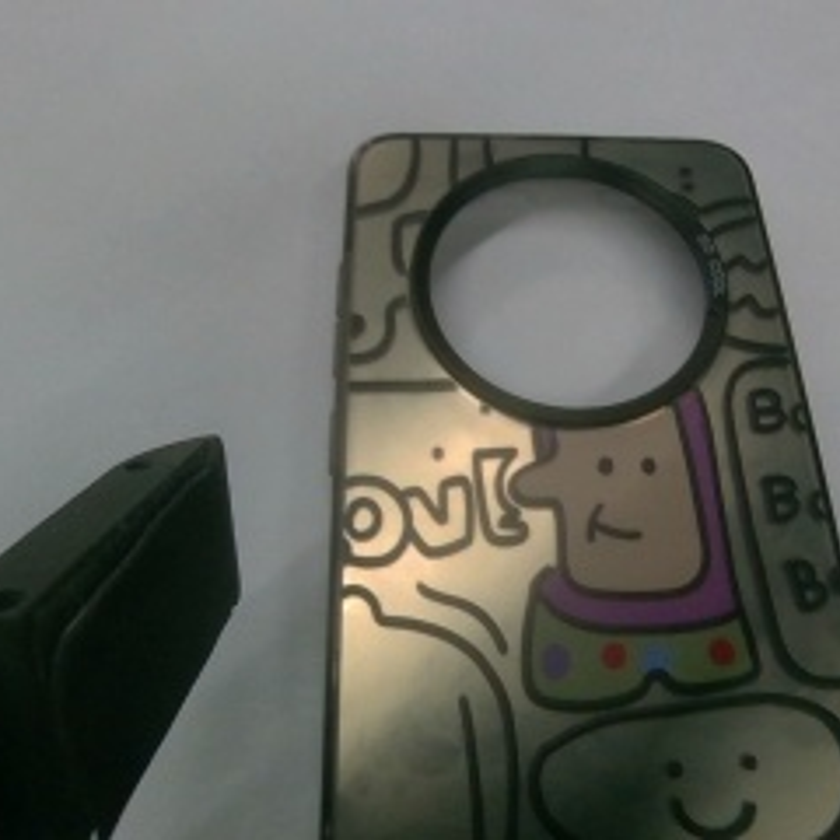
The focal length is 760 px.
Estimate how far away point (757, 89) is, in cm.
17.4
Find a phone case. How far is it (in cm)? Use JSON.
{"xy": [600, 684], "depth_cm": 10.8}
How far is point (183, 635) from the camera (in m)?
0.080
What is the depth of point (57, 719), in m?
0.059
